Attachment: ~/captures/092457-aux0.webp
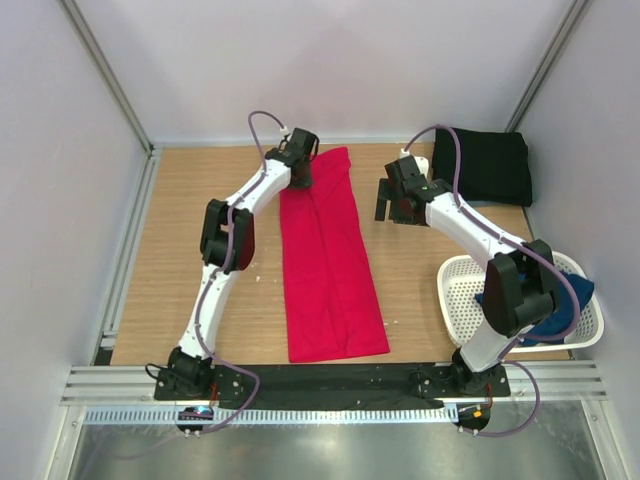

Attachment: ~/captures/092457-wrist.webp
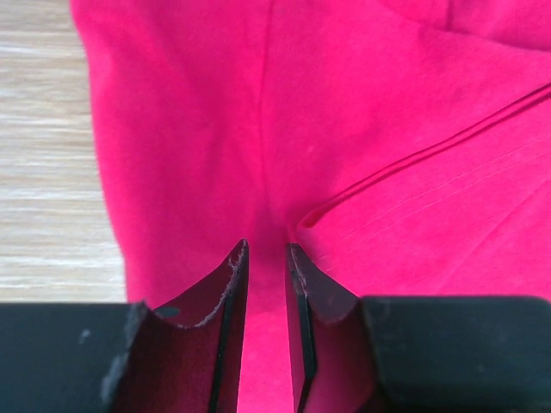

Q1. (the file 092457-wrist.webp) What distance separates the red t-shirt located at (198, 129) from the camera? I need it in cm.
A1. About 14.9 centimetres

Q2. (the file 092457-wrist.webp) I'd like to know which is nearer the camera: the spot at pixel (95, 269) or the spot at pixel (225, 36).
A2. The spot at pixel (225, 36)

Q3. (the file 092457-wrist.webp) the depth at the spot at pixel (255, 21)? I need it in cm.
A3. About 14.1 centimetres

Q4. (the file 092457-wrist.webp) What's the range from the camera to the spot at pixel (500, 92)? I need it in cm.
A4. About 14.8 centimetres

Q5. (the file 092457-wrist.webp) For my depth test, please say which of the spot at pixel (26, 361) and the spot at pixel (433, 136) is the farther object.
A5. The spot at pixel (433, 136)

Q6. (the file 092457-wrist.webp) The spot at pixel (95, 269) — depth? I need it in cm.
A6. About 16.6 centimetres

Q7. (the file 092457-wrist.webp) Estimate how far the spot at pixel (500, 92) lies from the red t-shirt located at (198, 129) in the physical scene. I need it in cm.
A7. About 13.5 centimetres

